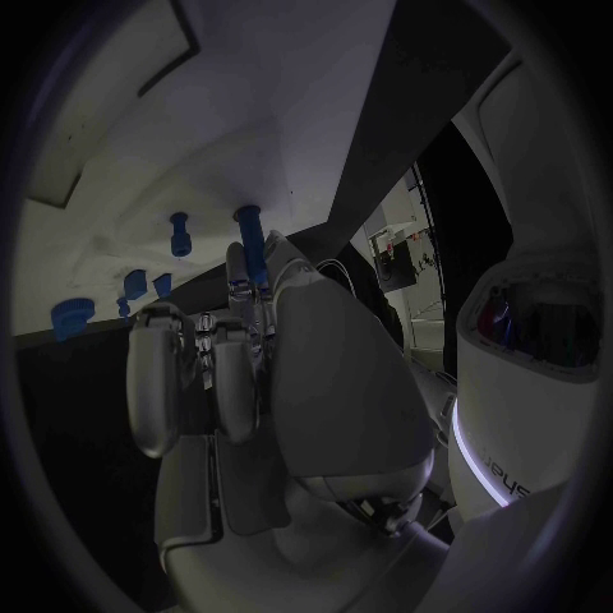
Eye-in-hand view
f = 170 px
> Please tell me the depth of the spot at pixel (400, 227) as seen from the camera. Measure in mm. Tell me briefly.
Looks like 1377 millimetres.
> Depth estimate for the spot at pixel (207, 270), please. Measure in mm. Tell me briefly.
The depth is 224 millimetres.
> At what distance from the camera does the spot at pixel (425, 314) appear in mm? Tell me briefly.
I'd say 2846 millimetres.
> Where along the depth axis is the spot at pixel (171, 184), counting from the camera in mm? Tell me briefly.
63 millimetres or so.
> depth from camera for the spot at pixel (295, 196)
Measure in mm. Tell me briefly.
The camera is 133 millimetres from the spot at pixel (295, 196).
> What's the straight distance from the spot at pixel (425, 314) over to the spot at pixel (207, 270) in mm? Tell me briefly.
approx 3645 millimetres
